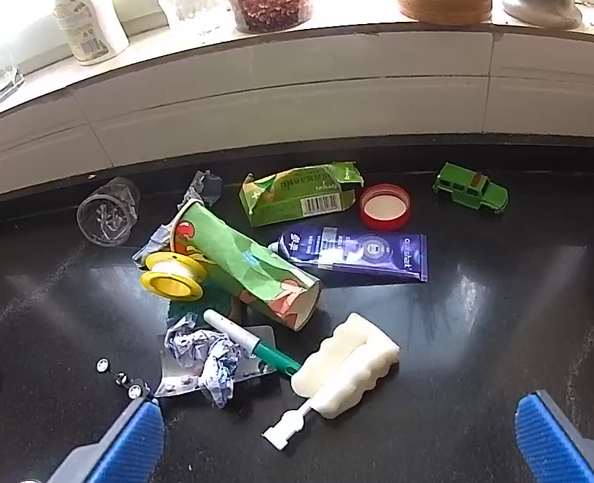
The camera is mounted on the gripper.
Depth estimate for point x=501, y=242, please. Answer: roughly 39.1 cm
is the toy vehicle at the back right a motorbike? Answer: no, it's a toy car
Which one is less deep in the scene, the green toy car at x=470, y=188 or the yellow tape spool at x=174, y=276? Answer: the yellow tape spool
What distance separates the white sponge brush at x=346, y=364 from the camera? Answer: roughly 31.9 cm
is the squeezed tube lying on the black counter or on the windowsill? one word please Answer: counter
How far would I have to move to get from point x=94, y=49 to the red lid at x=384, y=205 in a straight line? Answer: roughly 36.4 cm
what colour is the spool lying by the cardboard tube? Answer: yellow
